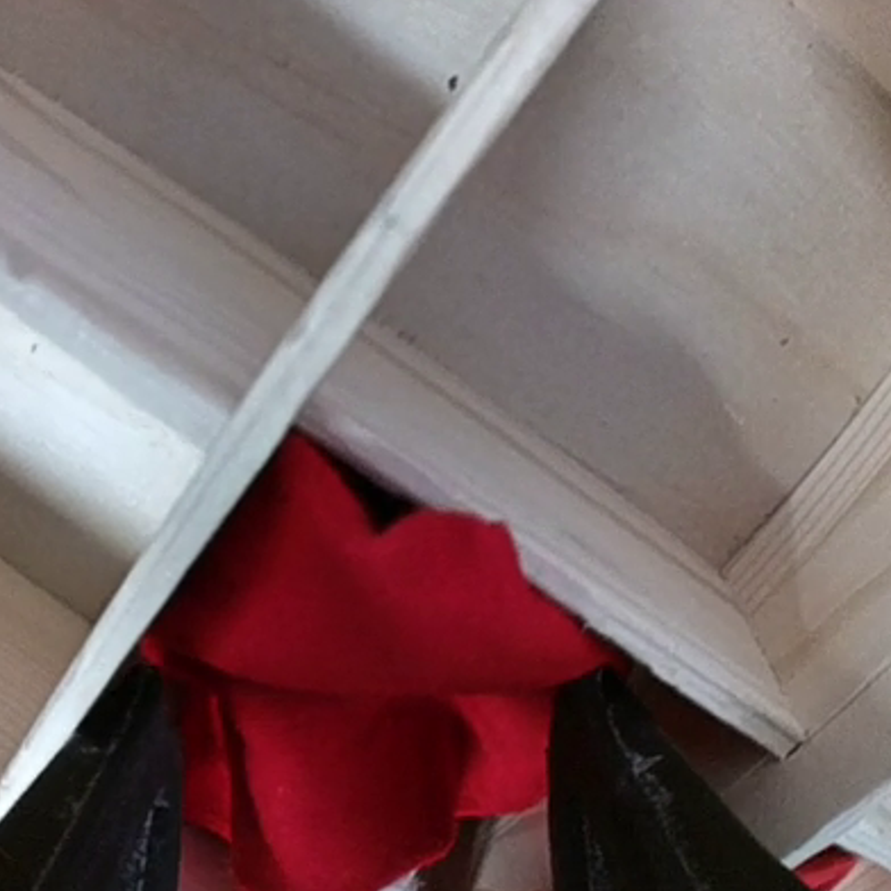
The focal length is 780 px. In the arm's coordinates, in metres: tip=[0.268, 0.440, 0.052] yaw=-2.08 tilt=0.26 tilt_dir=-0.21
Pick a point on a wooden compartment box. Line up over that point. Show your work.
Wooden compartment box: at (742, 321)
Going straight down, the gripper lands at: (370, 686)
Gap right in the picture ~ 0.050 m
Gap up in the picture ~ 0.032 m
Picture right, in the arm's axes = (cos(yaw), sin(yaw)) = (cos(-2.08), sin(-2.08)) = (-0.487, -0.873)
Picture up, in the arm's axes = (-sin(yaw), cos(yaw)) = (0.873, -0.487)
Move = gap right * picture right + gap up * picture up = 0.050 * (-0.487, -0.873) + 0.032 * (0.873, -0.487) = (0.004, -0.059) m
Goal = tip + move = (0.268, 0.440) + (0.004, -0.059) = (0.272, 0.381) m
Length of the move = sqrt(0.004**2 + (-0.059)**2) = 0.059 m
Already lined up (within 0.02 m)? 0.059 >= 0.02, so no
